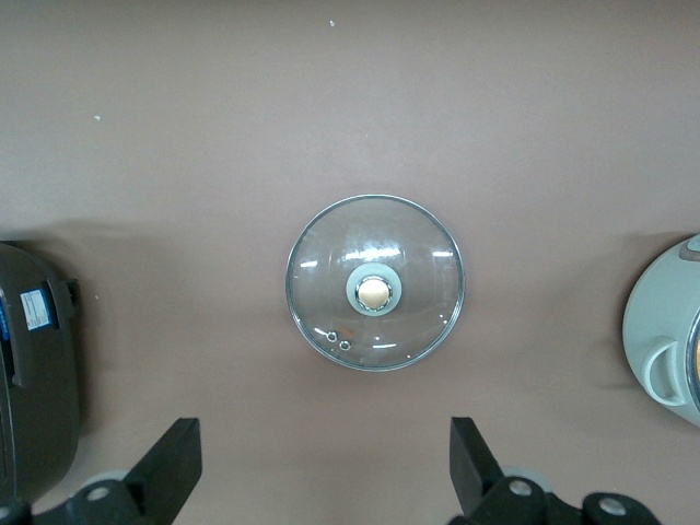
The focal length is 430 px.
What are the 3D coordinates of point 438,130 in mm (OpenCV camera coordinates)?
(109, -176, 545)

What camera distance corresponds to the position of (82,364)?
612 millimetres

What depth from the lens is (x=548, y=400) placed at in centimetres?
59.5

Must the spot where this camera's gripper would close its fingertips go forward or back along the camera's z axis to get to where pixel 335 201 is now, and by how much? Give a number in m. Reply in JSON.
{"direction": "forward", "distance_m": 0.401}

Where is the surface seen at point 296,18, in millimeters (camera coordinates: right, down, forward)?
(-71, -315, 531)

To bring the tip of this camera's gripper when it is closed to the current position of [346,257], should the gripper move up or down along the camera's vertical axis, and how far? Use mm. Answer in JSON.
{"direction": "up", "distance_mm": 75}

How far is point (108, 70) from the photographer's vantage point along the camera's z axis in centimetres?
55.0

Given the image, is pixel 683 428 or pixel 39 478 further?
pixel 683 428

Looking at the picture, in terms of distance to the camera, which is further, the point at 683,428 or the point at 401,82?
the point at 683,428

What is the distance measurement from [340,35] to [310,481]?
2.037 ft

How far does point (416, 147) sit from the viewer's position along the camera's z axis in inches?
21.61

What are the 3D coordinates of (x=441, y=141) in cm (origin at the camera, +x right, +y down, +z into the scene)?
(11.3, -16.2, 54.6)

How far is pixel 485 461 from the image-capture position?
11.8 cm

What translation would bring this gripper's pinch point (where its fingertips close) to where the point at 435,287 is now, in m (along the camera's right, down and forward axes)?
(0.122, -0.035, 0.410)

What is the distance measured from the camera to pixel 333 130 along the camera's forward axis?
550mm

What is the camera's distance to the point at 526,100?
53.4 centimetres

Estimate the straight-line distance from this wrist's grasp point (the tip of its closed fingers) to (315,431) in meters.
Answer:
0.49

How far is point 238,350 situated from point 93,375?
222mm

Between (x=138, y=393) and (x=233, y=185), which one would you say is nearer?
(x=233, y=185)

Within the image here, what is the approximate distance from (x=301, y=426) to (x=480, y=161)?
445mm

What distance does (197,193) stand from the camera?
22.49 inches

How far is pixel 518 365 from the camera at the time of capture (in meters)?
0.59

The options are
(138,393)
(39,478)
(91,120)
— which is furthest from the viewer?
(138,393)

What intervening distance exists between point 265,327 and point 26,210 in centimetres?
36.9

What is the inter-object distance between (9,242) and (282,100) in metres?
0.43

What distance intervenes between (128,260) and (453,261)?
17.66 inches

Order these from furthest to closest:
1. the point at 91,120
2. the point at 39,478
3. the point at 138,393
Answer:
the point at 138,393 → the point at 91,120 → the point at 39,478
